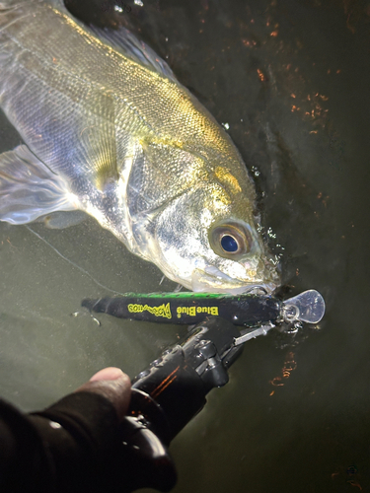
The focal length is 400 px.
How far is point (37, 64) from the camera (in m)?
0.216
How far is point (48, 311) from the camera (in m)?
0.278
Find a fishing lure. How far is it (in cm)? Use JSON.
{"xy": [212, 306], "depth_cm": 20.8}
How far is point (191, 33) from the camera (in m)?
0.254
